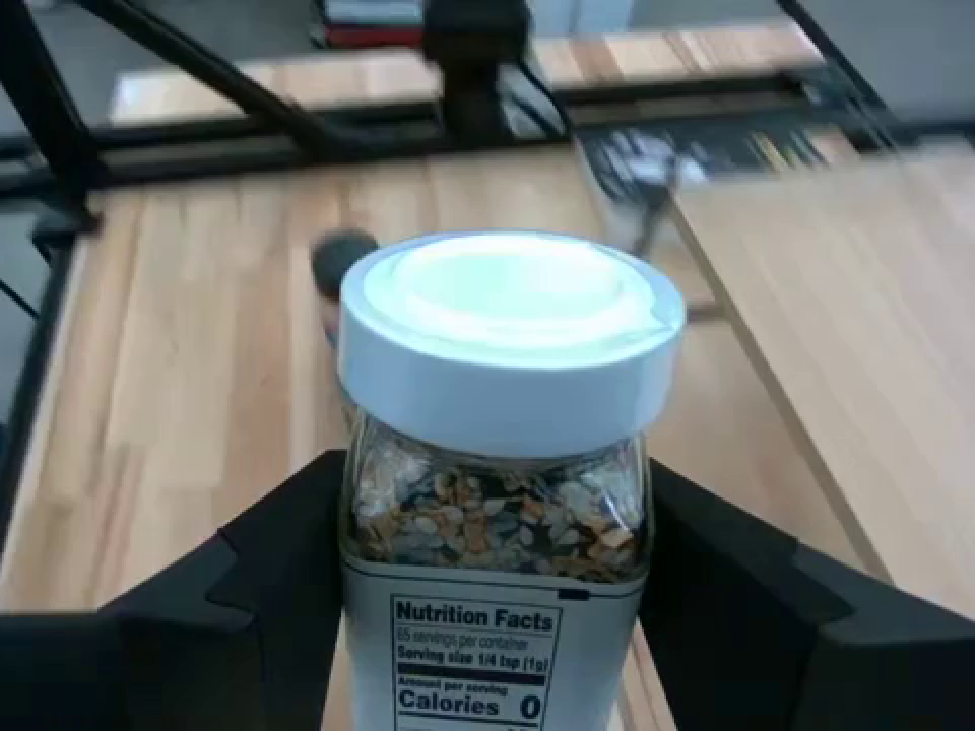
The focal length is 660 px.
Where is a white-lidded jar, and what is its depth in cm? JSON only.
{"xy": [510, 325], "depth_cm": 7.6}
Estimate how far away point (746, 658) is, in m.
0.069
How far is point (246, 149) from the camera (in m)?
0.620
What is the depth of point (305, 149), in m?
0.610
